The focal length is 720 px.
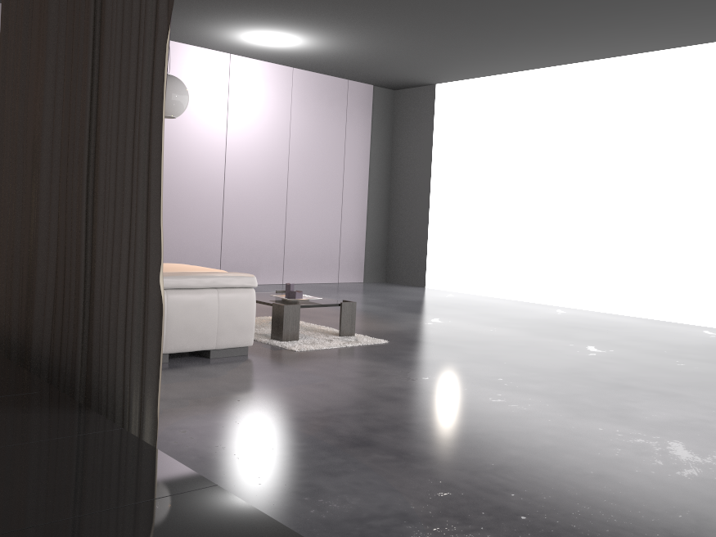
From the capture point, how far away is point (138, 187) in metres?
2.29

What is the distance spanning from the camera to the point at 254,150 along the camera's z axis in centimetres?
959

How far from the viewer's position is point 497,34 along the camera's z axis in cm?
769

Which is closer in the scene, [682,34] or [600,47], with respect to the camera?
[682,34]

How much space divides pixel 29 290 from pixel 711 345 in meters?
5.51

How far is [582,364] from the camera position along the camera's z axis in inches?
200

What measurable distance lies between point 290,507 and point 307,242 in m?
8.08

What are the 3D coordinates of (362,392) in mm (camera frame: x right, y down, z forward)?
(22, 663, 3917)

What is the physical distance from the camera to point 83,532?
138cm

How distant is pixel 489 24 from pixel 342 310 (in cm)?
360

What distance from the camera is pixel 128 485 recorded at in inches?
64.1

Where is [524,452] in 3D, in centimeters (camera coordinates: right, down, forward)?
(68, 75, 302)

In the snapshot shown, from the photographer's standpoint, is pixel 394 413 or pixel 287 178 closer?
pixel 394 413

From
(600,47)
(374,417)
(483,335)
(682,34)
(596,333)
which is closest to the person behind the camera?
(374,417)

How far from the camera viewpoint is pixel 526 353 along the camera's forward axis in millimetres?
5438

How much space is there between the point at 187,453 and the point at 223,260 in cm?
678

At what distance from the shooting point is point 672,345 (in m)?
6.19

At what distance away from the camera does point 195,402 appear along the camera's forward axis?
11.6 feet

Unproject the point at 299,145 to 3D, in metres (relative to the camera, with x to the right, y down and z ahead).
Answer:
(-0.81, -1.72, 10.07)

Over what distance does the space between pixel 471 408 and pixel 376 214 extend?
7.61 m

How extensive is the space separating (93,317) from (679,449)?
248cm

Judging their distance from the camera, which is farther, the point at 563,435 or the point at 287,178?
the point at 287,178

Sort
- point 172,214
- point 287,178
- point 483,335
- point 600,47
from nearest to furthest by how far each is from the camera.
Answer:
point 483,335 < point 600,47 < point 172,214 < point 287,178
